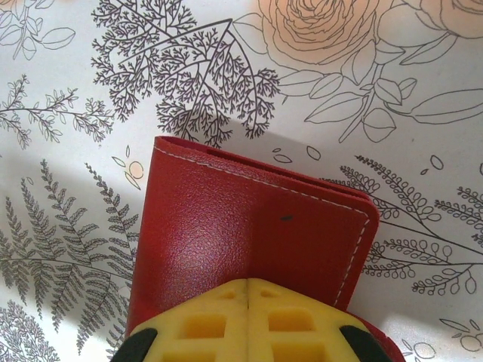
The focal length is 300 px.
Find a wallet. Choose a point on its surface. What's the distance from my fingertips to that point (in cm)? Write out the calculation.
Where the fingertips would meet: pixel (247, 292), depth ≈ 9.3 cm
Wallet: pixel (229, 216), depth ≈ 9.0 cm
Ahead = object depth - fingertip depth = 9.0 - 9.3 = -0.3 cm
Right of the fingertips ≈ -0.6 cm
Down from the fingertips ≈ -2.5 cm
Straight-line distance = sqrt(ahead^2 + right^2 + down^2) = sqrt((-0.3)^2 + (-0.6)^2 + (-2.5)^2) = 2.6 cm
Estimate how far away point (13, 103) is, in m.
0.14
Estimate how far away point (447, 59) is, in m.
0.08
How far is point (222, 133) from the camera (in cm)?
10.5
